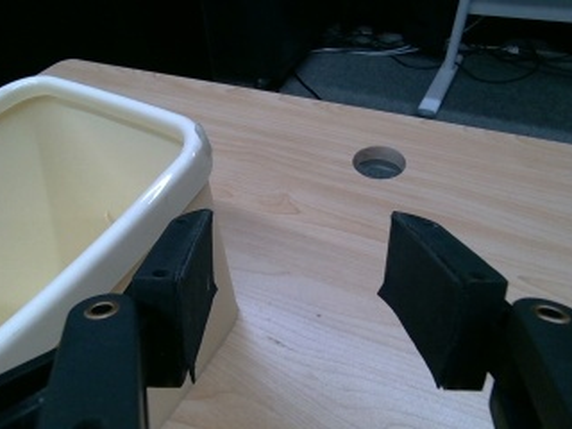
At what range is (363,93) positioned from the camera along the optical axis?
1654 mm

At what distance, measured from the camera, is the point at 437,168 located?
369 millimetres

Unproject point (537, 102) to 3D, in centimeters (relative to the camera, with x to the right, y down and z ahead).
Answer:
(95.4, -42.5, 151.5)

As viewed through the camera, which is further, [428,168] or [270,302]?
[428,168]

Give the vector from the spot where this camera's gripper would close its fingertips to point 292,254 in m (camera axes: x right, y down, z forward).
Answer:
(0.001, 0.026, 0.201)

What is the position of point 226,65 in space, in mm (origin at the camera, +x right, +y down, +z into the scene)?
(-253, -627, 1619)

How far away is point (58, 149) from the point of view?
0.26 metres

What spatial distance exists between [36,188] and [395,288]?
0.26m

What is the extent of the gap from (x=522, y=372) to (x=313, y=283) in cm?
23.4

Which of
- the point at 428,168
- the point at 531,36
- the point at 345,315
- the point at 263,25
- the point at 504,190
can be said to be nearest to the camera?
the point at 345,315

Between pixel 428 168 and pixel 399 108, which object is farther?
pixel 399 108

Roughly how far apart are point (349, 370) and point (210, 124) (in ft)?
1.04

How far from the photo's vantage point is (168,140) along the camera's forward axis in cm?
19.8

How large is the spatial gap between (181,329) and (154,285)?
0.01 m

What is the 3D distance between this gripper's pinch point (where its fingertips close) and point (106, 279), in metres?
0.08

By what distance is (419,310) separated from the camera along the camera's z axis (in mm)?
87

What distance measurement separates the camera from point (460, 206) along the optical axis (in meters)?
0.34

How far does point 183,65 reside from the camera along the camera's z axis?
5.025 feet

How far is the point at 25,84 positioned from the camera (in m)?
0.23

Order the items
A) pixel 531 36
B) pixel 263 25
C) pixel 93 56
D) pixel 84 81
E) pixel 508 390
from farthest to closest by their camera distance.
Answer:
1. pixel 531 36
2. pixel 263 25
3. pixel 93 56
4. pixel 84 81
5. pixel 508 390

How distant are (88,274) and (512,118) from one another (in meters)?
1.64

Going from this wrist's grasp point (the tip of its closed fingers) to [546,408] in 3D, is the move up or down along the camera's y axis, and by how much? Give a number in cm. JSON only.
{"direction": "down", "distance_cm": 2.0}

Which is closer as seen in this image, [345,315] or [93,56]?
[345,315]

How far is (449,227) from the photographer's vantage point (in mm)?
321

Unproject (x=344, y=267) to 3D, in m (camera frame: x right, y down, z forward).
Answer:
(0.044, 0.041, 0.301)

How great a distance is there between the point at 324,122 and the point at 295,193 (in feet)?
0.38

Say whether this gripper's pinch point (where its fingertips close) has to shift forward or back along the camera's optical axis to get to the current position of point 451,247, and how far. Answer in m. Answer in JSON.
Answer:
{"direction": "back", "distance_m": 0.029}
